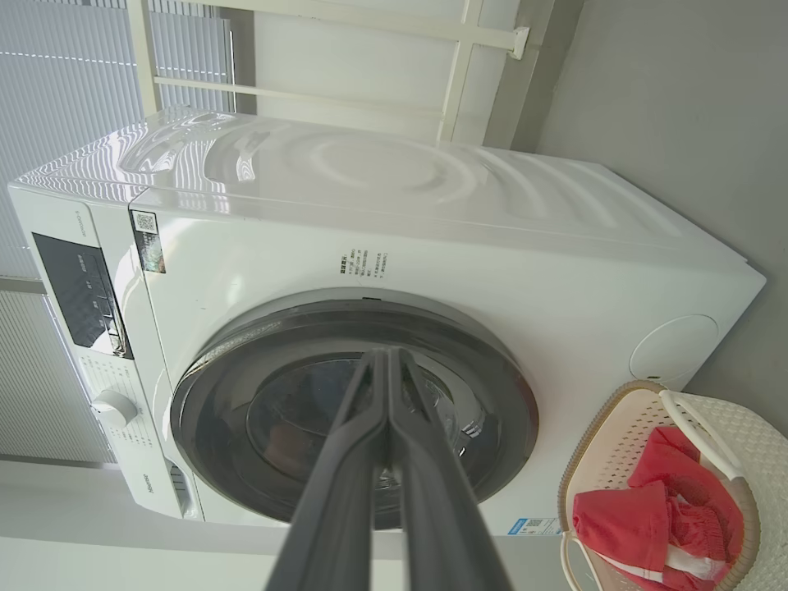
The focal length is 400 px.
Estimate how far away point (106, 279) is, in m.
0.443
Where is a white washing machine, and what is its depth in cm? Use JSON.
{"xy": [260, 245], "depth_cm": 40.5}
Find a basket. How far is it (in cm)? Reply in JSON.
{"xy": [785, 497], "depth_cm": 33.0}
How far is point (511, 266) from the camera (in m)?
0.402
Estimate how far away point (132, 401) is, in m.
0.543
